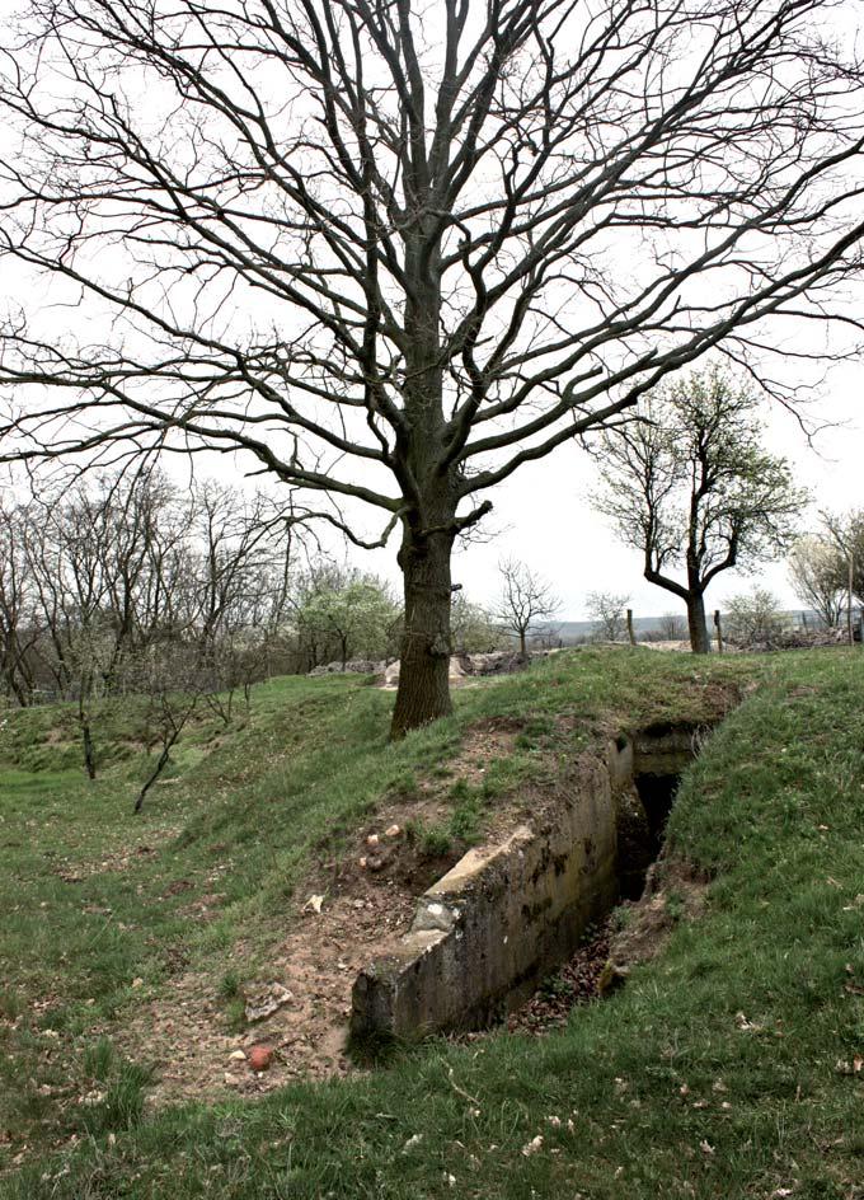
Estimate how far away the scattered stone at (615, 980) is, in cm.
578.5
